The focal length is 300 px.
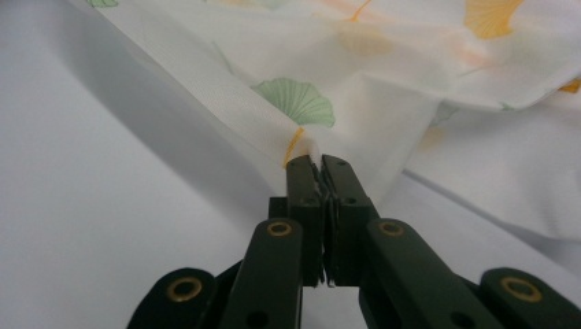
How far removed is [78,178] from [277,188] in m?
0.114

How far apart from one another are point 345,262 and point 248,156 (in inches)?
3.95

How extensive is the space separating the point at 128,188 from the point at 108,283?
0.160 ft

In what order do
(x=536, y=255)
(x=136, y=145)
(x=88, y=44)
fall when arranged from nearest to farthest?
(x=536, y=255), (x=136, y=145), (x=88, y=44)

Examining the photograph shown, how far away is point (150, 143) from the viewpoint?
17.6 cm

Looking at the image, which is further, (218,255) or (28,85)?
(28,85)

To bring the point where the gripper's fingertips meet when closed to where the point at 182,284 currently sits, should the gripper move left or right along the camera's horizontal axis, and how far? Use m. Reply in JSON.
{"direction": "left", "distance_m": 0.029}

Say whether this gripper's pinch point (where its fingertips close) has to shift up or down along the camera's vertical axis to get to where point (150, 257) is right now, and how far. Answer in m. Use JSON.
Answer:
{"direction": "down", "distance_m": 0.039}

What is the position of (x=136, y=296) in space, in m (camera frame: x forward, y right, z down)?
(0.138, -0.072, 0.062)

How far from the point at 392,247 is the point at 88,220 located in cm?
15.8

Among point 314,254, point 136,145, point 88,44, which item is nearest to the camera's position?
point 314,254

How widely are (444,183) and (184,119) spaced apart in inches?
5.86

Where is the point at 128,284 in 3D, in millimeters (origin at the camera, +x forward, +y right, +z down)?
(141, -77, 57)

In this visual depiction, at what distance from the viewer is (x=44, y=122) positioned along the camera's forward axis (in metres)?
0.187

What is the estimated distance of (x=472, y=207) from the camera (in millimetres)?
147

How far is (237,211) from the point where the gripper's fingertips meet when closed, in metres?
0.058

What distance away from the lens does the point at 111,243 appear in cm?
15.0

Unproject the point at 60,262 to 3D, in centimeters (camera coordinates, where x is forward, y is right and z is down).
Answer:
(14.7, -11.4, 4.9)

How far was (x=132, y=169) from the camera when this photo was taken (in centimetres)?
16.9

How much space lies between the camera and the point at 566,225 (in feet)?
0.431

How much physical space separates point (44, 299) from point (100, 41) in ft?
0.575

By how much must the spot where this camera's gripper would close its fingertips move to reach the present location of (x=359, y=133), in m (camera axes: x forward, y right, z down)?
(0.040, 0.027, -0.022)

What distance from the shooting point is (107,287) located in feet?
0.462

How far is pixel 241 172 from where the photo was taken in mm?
165

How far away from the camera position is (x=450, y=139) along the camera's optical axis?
146mm

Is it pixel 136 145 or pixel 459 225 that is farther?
pixel 136 145

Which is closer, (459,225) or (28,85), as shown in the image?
(459,225)
